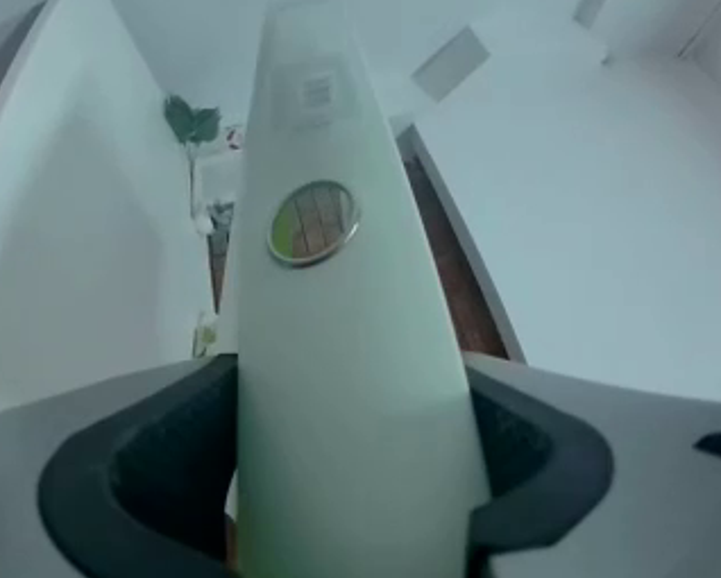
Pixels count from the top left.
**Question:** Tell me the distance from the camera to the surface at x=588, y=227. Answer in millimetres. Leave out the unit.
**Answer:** 903

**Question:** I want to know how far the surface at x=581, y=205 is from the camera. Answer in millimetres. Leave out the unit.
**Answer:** 918

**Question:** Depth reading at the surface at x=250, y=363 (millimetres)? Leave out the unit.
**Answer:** 110

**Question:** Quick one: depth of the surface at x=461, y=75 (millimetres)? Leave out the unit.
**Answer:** 850

